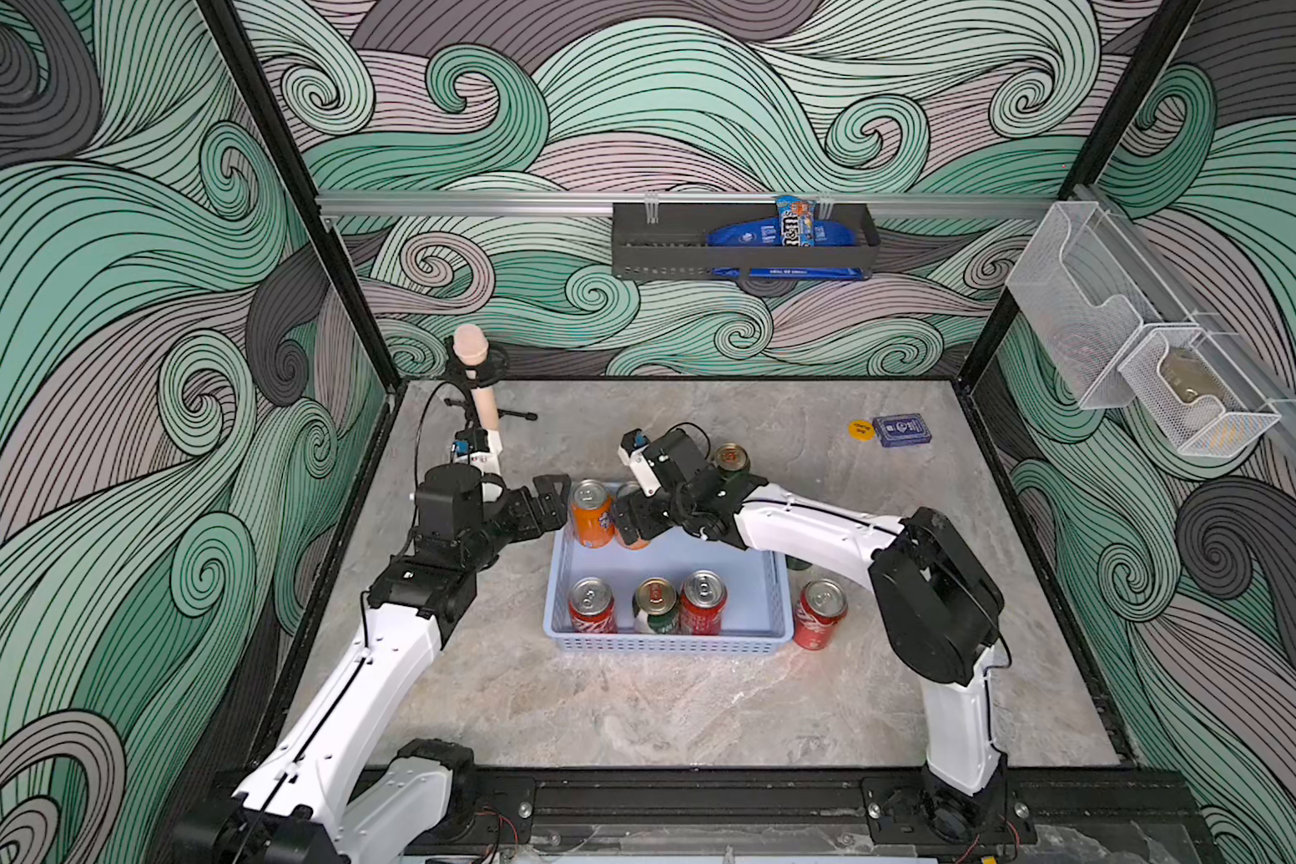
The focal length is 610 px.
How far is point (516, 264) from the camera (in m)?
1.075
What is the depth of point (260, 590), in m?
0.870
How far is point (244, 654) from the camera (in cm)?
83.0
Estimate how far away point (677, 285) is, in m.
1.102
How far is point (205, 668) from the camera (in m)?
0.760
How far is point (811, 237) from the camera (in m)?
0.913
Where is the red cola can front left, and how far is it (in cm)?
(592, 601), 80.9 cm
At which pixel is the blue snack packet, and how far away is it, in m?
(797, 222), 0.919 m
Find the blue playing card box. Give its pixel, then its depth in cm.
(908, 428), 113.3 cm
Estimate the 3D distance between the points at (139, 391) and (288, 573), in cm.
37.5
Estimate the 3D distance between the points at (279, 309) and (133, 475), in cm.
34.7
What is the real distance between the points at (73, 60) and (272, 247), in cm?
32.1
